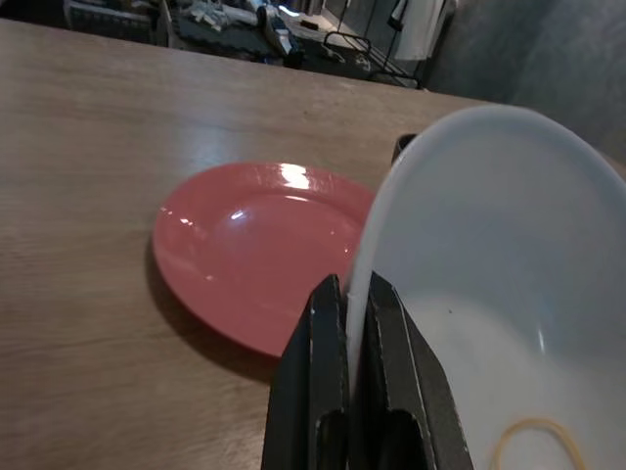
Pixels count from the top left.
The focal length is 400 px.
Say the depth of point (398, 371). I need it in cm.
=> About 6.9 cm.
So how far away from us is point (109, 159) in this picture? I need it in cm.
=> The camera is 30.6 cm from point (109, 159).
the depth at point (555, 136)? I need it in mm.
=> Point (555, 136) sits about 129 mm away.
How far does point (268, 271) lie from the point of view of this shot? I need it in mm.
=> I'd estimate 248 mm.
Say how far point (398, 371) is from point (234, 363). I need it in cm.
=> It's about 14.4 cm.
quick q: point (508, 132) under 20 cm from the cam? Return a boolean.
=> true
